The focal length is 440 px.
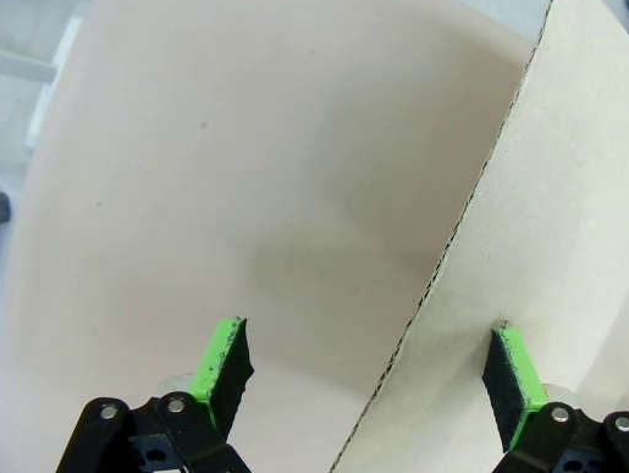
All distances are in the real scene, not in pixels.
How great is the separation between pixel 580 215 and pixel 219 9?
25.1cm

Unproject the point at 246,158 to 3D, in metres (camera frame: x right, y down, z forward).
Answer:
(-0.044, -0.050, 0.280)

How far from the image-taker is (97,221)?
298 millimetres

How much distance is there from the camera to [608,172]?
130mm

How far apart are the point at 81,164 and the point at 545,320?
0.31 metres

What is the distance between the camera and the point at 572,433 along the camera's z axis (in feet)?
0.27

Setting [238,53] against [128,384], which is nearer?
[238,53]

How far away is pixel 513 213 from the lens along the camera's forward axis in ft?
0.40

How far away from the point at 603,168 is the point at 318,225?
18.3 centimetres

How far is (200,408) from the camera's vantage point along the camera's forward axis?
0.314ft

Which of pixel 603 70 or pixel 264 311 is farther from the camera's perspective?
pixel 264 311

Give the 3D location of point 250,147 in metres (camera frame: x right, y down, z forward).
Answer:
(-0.041, -0.057, 0.279)

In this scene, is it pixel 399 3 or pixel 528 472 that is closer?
pixel 528 472

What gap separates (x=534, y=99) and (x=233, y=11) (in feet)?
0.73

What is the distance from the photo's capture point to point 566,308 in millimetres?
143

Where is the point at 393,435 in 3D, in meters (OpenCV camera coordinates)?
(0.026, 0.066, 0.136)

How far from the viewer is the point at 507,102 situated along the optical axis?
25.8 centimetres

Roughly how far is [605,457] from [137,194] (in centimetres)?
29.7

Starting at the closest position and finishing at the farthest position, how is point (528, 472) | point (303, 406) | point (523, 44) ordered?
point (528, 472), point (523, 44), point (303, 406)

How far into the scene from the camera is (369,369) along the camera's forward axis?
11.69 inches

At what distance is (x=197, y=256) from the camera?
0.966ft

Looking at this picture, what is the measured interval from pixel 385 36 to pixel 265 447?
1.008 ft

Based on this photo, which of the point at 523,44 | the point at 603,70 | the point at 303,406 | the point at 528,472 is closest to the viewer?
the point at 528,472
